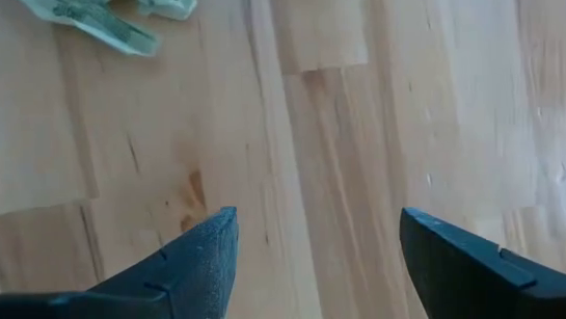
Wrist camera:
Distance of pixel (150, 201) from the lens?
15.0 cm.

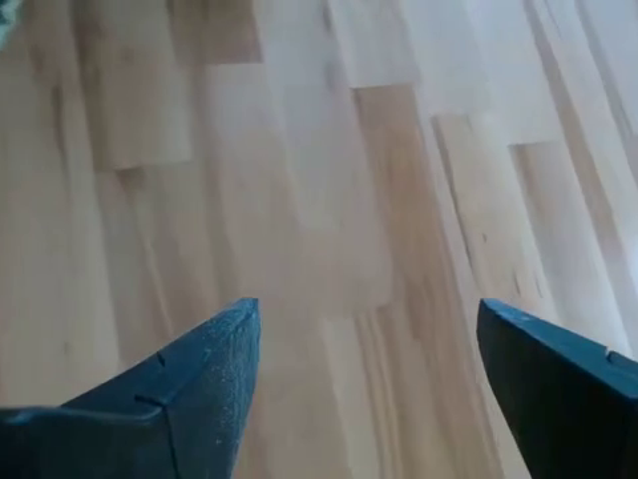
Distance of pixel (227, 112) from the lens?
21.7 cm.

